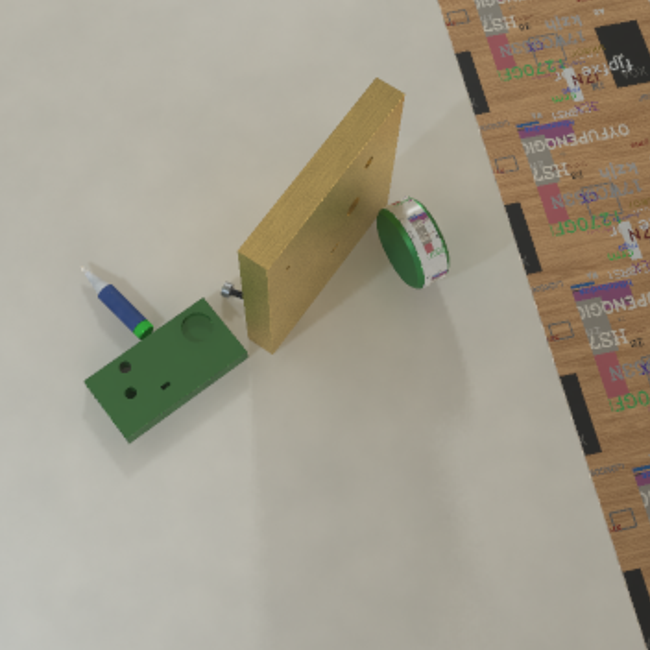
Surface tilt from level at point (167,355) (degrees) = 0
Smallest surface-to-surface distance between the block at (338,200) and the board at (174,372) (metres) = 0.012
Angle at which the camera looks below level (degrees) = 69
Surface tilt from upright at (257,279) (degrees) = 0
